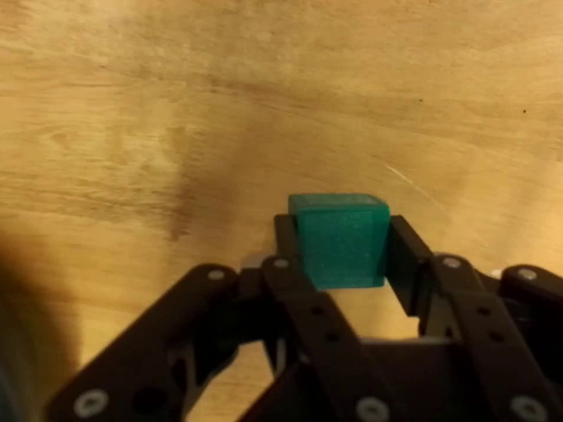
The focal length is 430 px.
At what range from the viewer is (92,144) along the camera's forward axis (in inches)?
8.06

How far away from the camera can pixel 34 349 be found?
0.221 metres

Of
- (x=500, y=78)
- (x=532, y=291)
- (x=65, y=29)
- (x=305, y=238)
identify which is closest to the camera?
(x=532, y=291)

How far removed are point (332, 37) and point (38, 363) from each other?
0.737 ft

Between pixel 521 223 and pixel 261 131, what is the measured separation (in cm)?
15.0

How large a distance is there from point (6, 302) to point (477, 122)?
25.8cm

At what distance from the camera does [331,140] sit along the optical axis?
217 millimetres

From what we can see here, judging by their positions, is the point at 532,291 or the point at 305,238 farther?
the point at 305,238

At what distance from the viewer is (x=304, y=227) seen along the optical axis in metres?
0.159

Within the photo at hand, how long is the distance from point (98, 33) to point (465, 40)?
17.4cm

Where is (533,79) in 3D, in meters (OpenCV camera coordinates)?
(0.127, -0.066, 0.222)

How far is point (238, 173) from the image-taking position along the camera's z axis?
8.49 inches

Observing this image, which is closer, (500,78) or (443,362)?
(443,362)

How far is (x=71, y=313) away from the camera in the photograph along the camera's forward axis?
0.724 ft

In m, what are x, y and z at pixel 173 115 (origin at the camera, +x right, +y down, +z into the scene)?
(-0.052, -0.046, 0.206)

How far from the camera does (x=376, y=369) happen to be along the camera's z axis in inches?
3.07

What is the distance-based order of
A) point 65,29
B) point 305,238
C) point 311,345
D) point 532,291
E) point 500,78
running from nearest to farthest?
point 311,345 → point 532,291 → point 305,238 → point 65,29 → point 500,78

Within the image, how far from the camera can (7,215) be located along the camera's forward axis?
20.8 cm

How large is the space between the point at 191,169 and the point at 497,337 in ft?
0.519

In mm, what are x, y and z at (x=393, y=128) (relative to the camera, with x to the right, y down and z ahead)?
(56, -42, 219)

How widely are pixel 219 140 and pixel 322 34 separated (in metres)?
0.070

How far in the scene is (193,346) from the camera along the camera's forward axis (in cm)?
9.9

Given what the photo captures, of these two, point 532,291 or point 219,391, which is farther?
point 219,391
